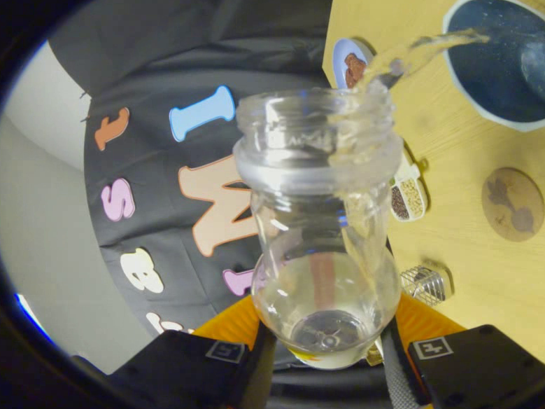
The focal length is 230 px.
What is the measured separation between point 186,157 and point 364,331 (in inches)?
34.55

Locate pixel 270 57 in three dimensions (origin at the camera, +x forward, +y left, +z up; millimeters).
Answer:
(724, 53, 646)

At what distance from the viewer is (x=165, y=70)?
838mm

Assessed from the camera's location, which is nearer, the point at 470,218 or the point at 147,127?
the point at 470,218

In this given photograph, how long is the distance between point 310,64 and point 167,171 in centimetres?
72.1

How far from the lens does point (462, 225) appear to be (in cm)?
21.7

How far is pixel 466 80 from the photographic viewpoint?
65mm

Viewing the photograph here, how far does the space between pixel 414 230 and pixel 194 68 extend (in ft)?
3.486

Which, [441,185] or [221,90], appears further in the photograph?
[221,90]

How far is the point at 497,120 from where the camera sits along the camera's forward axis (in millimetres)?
56

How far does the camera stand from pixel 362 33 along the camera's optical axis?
264 millimetres

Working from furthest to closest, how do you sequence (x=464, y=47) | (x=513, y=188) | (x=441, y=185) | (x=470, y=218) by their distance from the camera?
(x=441, y=185) > (x=470, y=218) > (x=513, y=188) > (x=464, y=47)

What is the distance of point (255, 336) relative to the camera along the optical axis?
89mm

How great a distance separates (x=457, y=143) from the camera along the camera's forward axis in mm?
186

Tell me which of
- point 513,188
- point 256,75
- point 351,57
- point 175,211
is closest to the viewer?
point 513,188

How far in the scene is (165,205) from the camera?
855mm

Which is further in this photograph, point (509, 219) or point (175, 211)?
point (175, 211)

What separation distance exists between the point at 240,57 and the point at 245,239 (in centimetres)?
81.5

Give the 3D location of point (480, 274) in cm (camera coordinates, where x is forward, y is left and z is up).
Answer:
(19.0, -25.8, -11.1)

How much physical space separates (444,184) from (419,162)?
0.204 feet

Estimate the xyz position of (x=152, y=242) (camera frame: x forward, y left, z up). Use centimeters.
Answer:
(87.9, 53.1, -18.4)

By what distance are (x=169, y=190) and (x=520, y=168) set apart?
969mm

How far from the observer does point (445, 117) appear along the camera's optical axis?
0.618 feet
